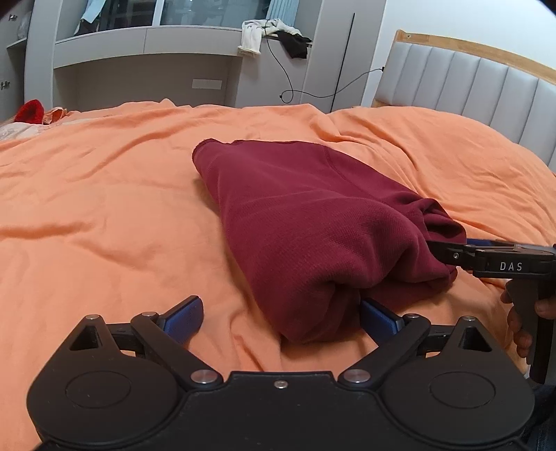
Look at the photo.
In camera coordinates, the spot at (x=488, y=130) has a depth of 47.1 centimetres.
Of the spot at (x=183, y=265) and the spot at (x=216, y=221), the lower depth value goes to the spot at (x=183, y=265).
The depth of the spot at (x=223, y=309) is 14.2 centimetres.
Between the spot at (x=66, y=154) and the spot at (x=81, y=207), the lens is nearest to the spot at (x=81, y=207).
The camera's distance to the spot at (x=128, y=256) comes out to 16.6 centimetres.
